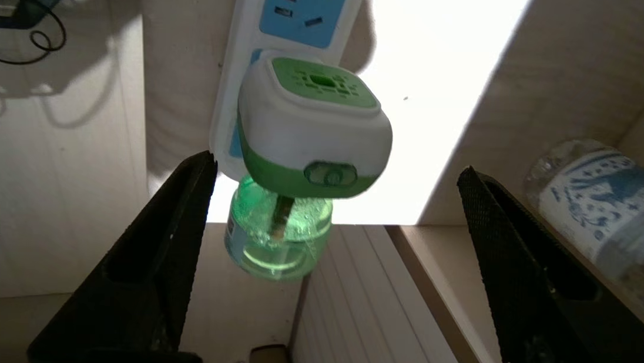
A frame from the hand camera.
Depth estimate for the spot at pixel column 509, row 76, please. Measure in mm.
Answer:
254 millimetres.
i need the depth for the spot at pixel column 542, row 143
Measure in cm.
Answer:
29.9 centimetres.
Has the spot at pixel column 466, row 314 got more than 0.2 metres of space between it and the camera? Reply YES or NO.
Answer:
YES.
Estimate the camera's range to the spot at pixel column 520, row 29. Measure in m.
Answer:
0.235 metres.
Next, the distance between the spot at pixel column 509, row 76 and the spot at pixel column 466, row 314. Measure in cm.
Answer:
16.1 centimetres.
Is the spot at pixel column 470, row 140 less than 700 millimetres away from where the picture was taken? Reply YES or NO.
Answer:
YES.
